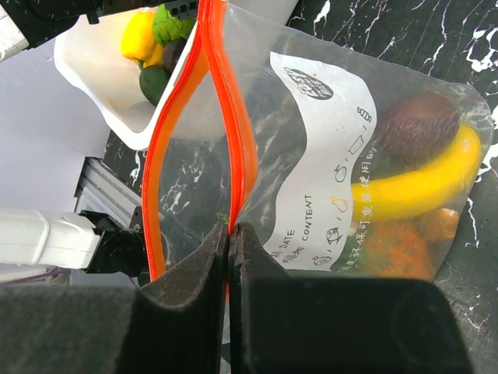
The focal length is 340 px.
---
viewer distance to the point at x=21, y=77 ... 57.6 cm
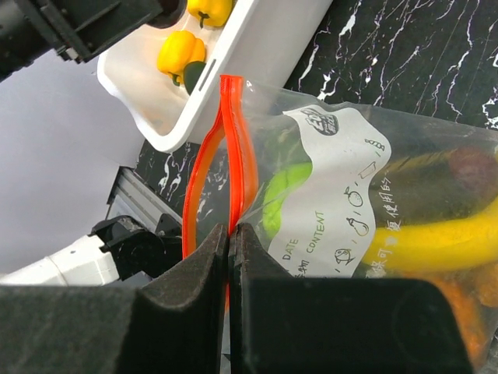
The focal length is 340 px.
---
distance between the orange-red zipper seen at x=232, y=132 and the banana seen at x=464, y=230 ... 18.1 cm
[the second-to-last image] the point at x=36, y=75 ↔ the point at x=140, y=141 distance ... 36.1 cm
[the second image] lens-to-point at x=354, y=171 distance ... 18.3 cm
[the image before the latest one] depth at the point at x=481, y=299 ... 30.0 cm
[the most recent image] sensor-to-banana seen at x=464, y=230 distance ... 22.8 cm
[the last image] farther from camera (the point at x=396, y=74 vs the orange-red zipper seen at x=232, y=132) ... The point at x=396, y=74
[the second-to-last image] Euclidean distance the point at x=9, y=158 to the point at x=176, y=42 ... 38.7 cm
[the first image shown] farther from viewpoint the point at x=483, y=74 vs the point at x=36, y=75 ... The point at x=36, y=75
